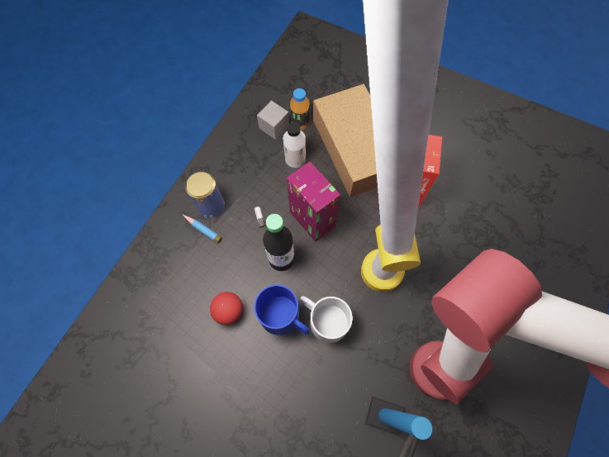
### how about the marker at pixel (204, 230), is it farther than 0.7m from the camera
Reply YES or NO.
YES

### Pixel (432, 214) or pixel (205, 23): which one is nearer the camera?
pixel (432, 214)

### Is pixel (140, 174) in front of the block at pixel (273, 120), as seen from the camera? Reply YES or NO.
NO

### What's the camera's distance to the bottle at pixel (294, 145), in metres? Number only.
0.965

